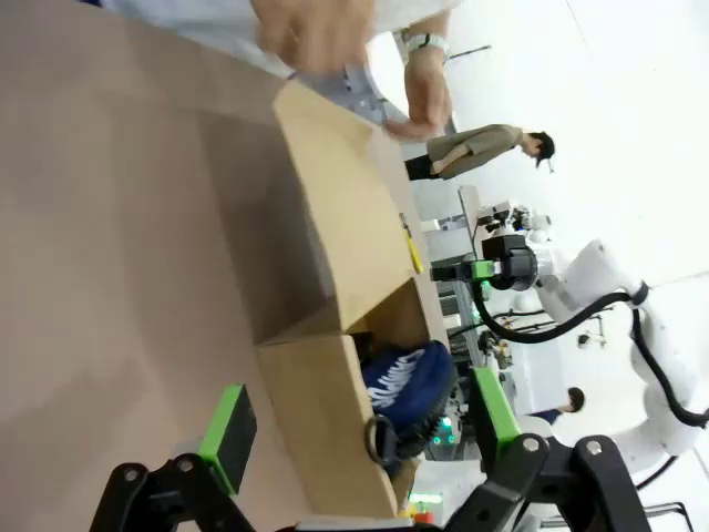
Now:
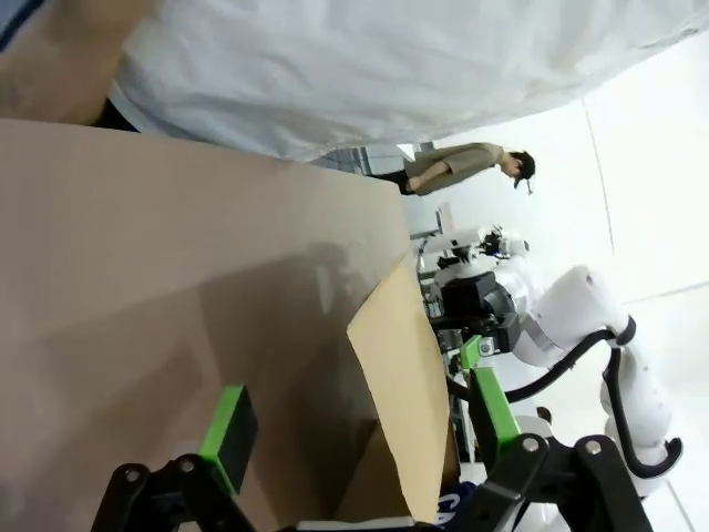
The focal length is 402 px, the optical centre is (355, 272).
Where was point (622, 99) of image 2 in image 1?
[636, 76]
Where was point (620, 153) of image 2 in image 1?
[639, 130]
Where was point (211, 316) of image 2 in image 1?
[199, 125]
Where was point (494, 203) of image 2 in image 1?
[518, 184]
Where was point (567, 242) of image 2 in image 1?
[592, 220]
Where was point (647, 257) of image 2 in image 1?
[672, 233]
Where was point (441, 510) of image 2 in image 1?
[402, 357]
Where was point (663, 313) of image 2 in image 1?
[690, 290]
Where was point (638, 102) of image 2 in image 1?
[653, 79]
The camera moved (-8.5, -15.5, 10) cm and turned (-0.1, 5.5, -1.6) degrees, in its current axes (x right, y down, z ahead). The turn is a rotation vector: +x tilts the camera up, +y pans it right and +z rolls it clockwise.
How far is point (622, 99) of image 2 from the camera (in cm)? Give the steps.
Same point in image 1: (636, 76)
Lens distortion: too large to triangulate
Depth by eye ≈ 299.6 cm
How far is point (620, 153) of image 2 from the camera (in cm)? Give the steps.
Same point in image 1: (639, 130)
Lens distortion: too large to triangulate
Depth by eye ≈ 313.8 cm
